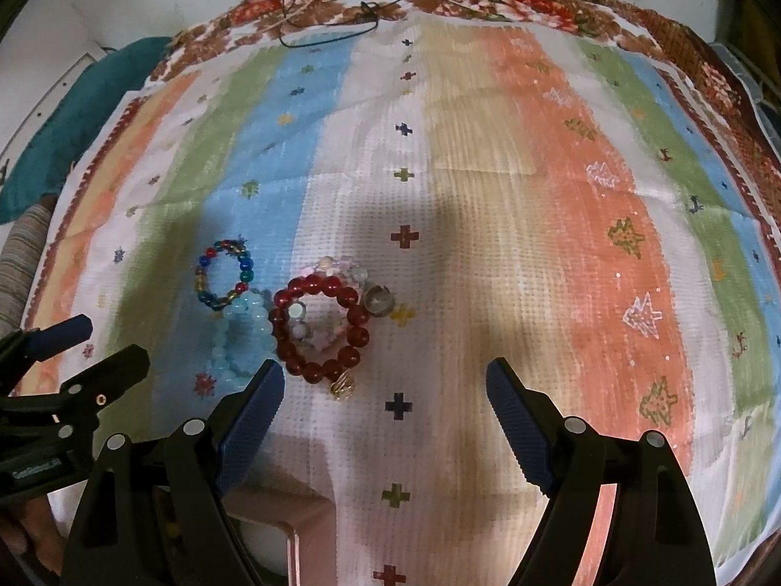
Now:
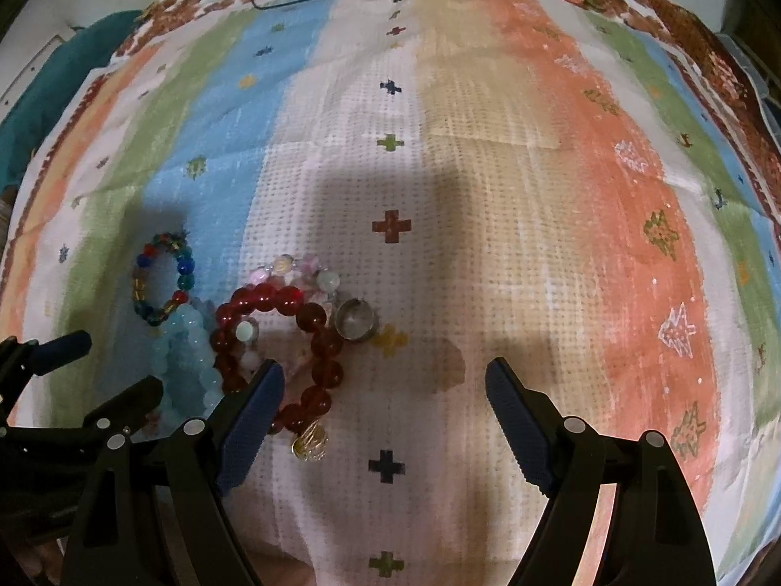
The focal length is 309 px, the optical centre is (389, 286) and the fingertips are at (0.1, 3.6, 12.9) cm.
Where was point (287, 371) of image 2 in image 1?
[327, 338]
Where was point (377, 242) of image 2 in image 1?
[395, 248]
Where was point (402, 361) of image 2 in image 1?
[411, 328]
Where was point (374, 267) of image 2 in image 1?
[393, 265]
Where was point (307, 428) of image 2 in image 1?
[340, 377]
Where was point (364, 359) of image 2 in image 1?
[384, 327]
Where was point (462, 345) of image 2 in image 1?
[454, 317]
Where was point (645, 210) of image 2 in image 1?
[610, 219]
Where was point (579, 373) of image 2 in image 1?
[547, 343]
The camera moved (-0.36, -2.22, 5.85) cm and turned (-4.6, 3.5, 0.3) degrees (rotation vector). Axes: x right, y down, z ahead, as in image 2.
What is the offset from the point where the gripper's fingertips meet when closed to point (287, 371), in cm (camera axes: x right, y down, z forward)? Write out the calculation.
In image 1: (327, 338)
Lens distortion: too large to triangulate
Estimated depth ≈ 13.4 cm
Right of the camera ≈ -4.7 cm
Down from the camera ≈ 3.9 cm
Offset = (right, down, depth) - fingertips = (-4.7, 3.9, 13.4) - (0.1, 3.6, 12.9) = (-4.8, 0.3, 0.5) cm
Between the fingers? maybe
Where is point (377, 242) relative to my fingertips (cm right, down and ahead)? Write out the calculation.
In image 1: (395, 248)
Lens distortion: small
With the camera's turn undone = (395, 248) rotated by (4.6, -3.5, -0.3) degrees = (376, 222)
Disparity in y = 222 - 242 = -20 px
Pixels from centre = 222 - 286 = -64 px
Depth = (focal length * move down - pixels from centre * move ahead) / disparity = (309 * (-2.22) - (-64) * 5.85) / (-20) = (-685.98 - (-374.4)) / (-20) = -311.58 / (-20) = 15.6 cm
Right of the camera = (x - centre x) * depth / focal length = (377 - 389) * 15.6 / 309 = -0.6 cm
Down from the camera = (y - centre y) * depth / focal length = (242 - 286) * 15.6 / 309 = -2.2 cm
Offset = (right, down, depth) - fingertips = (-0.6, -2.2, 15.6) - (0.1, 3.6, 12.9) = (-0.7, -5.8, 2.7) cm
Between the fingers? no
